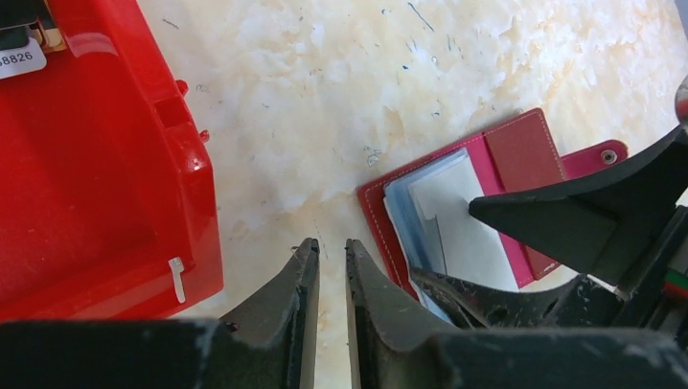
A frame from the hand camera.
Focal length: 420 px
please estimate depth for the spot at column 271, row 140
0.201 metres
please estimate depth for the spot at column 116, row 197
0.162 metres
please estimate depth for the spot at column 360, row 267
0.115 metres
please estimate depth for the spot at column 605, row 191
0.168 metres
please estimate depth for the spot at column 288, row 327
0.076 metres
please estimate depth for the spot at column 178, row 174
0.104 metres
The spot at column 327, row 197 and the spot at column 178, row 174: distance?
0.114 metres
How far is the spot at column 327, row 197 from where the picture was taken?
0.213 metres
